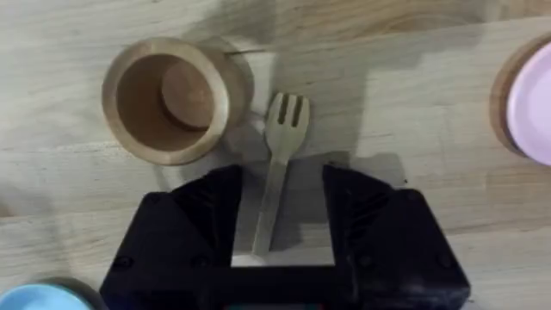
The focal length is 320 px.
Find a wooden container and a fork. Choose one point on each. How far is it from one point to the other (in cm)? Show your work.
Wooden container: at (168, 98), depth ≈ 18.8 cm
Fork: at (284, 129), depth ≈ 19.5 cm
Offset in the image plane ≈ 7.2 cm
Depth offset = 19.5 - 18.8 = 0.7 cm
Total distance = sqrt(offset in the image plane^2 + depth offset^2) = sqrt(7.2^2 + 0.7^2) = 7.2 cm
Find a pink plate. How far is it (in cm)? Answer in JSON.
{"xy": [532, 102], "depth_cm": 19.0}
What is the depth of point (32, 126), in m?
0.204
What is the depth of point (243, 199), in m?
0.214
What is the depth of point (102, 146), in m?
0.207
